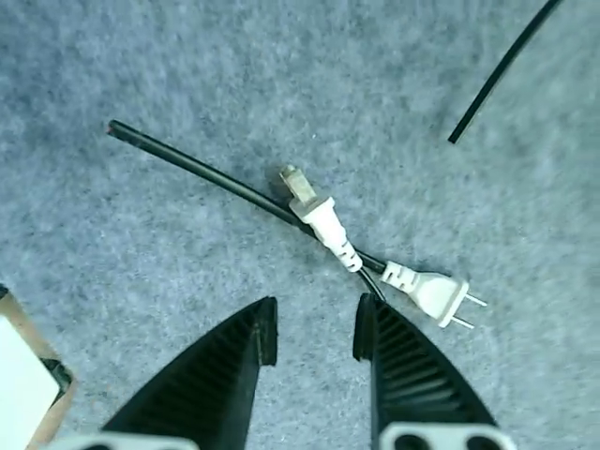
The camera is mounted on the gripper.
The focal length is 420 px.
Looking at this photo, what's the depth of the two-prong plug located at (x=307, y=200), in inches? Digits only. 6.8
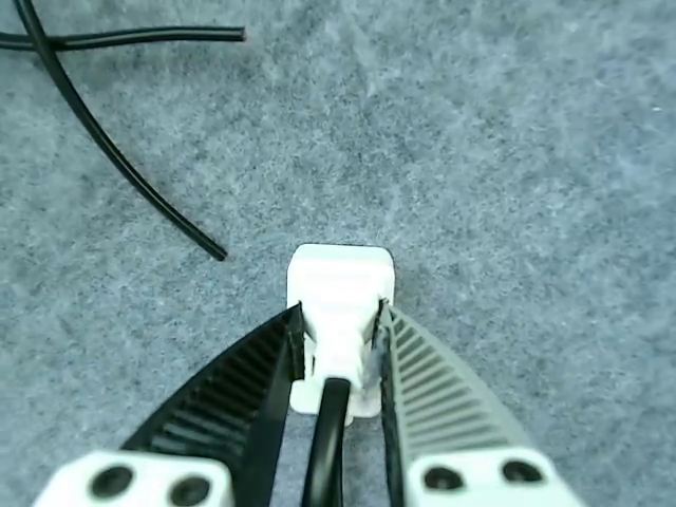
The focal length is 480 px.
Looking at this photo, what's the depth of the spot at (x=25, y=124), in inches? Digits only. 4.7
